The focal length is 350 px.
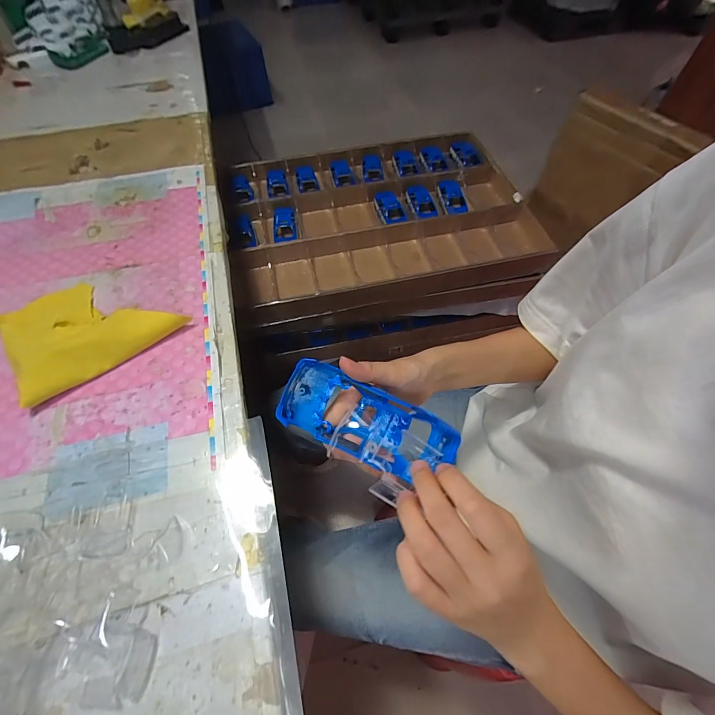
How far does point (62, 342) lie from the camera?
385mm

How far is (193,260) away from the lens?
1.569 ft

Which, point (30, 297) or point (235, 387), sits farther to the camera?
point (30, 297)

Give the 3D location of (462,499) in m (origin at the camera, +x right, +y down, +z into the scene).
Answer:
(0.056, 0.075, 0.183)

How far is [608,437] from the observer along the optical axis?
0.817 ft

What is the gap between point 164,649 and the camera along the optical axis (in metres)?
0.260

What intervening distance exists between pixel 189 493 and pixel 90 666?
0.427 feet

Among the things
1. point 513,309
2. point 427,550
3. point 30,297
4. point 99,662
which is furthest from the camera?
point 513,309

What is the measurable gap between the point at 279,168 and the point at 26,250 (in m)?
0.550

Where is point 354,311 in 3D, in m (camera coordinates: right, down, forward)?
(-0.006, -0.090, 0.693)

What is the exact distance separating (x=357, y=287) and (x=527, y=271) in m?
0.357

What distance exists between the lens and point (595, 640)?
0.325 m

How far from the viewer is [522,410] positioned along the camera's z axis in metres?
0.451

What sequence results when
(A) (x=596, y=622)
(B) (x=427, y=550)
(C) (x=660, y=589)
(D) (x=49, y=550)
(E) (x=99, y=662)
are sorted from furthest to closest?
1. (A) (x=596, y=622)
2. (D) (x=49, y=550)
3. (E) (x=99, y=662)
4. (C) (x=660, y=589)
5. (B) (x=427, y=550)

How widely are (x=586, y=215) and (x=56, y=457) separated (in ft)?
4.101

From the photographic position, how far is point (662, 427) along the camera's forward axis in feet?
0.707

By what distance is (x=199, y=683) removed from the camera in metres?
0.250

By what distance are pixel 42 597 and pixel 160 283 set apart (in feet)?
1.116

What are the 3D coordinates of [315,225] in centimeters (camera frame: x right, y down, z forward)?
(-10.4, -32.4, 87.0)

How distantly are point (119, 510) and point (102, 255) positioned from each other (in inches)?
13.76

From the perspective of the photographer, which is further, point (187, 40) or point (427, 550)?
point (187, 40)

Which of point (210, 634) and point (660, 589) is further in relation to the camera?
point (210, 634)

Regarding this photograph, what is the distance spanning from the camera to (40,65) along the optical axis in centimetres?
76.3
